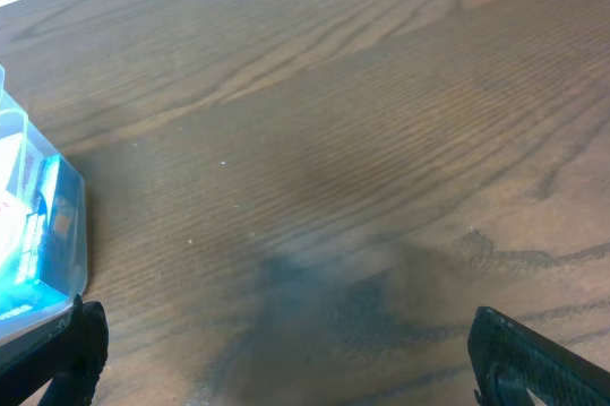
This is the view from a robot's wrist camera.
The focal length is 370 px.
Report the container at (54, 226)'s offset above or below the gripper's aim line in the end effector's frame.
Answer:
Move the gripper 3.5cm down.
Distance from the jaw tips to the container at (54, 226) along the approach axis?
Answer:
12.2cm.
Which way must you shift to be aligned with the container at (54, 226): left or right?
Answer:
It's left for the container at (54, 226).
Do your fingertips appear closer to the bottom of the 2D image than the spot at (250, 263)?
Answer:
Yes.
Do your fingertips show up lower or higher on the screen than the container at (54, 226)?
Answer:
In the image, the fingertips appear lower than the container at (54, 226).
